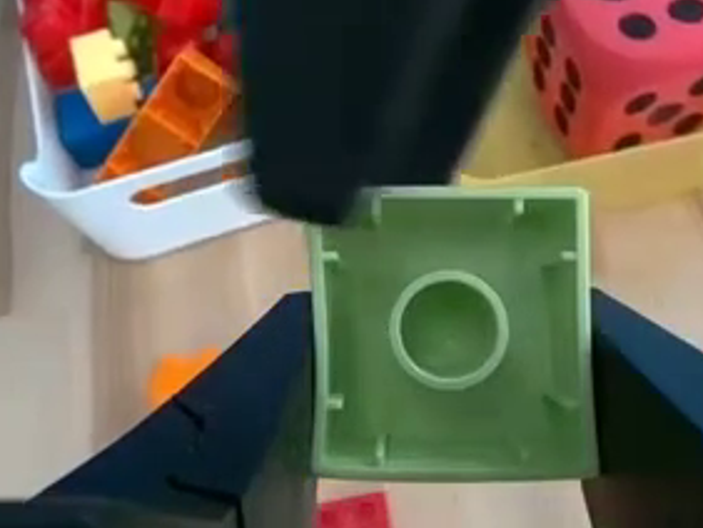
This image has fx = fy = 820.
If a robot misplaced the red die at x=639, y=46 onto the green block at x=449, y=277's location, which direction in the image fixes it, right or left?

right

In a top-bottom mirrored copy of this photo, which side shows the red die at x=639, y=46, left or right?

right

In a coordinate system for this image where y increases upward, would the red die at x=639, y=46 get a lower y value than the green block at x=449, y=277?

no

Which would a tape measure from the camera show a smaller reading for, the green block at x=449, y=277 or the red die at x=639, y=46?

the green block

If the true camera distance of the green block at x=449, y=277 were mistakenly recorded as the distance of the red die at x=639, y=46, would the recorded value for the red die at x=639, y=46 be too high or too low?

too low

